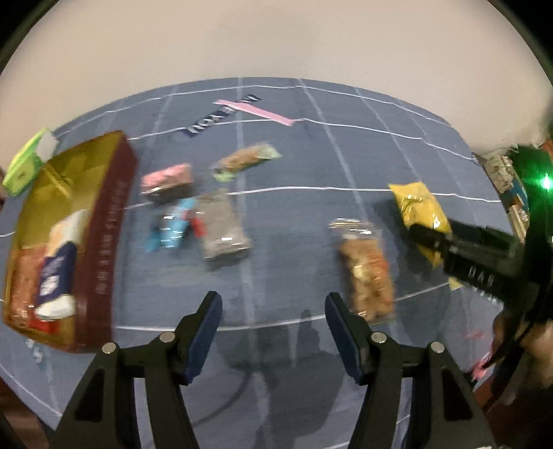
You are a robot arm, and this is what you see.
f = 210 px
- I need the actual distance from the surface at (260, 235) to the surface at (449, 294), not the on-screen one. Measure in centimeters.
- 22.6 centimeters
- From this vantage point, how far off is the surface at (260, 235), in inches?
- 7.4 inches
